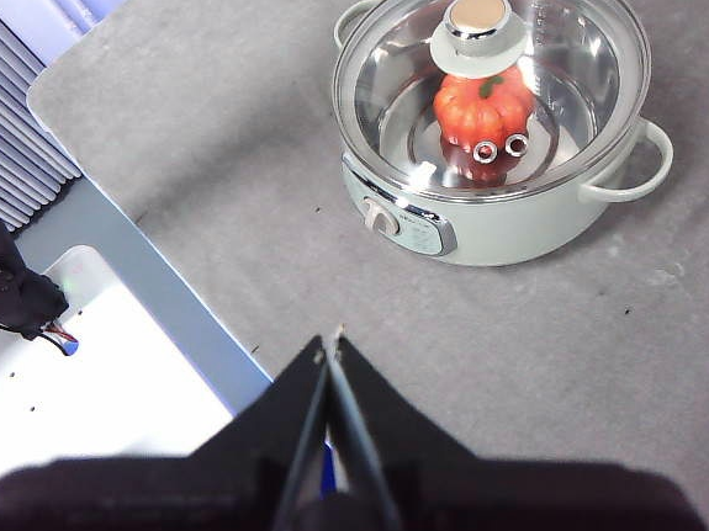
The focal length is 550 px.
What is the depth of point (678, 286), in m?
0.466
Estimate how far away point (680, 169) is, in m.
0.509
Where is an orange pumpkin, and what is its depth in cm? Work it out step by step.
Position in the image: (487, 109)
Edges: (437, 117), (532, 104)
Size in the image = sqrt((532 - 437)^2 + (117 - 104)^2) = 96 px
True size: about 7.9 cm
Depth = focal length * true size / size in the image = 550 * 7.9 / 96 = 45.3 cm
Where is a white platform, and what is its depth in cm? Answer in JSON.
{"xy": [126, 394], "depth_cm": 54.2}
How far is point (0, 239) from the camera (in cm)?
51.0
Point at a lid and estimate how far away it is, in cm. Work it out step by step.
Position in the image: (465, 47)
Edges: (334, 87), (648, 71)
Size in the image = sqrt((648 - 334)^2 + (87 - 71)^2) = 314 px
True size: about 23.9 cm
Depth = focal length * true size / size in the image = 550 * 23.9 / 314 = 41.9 cm
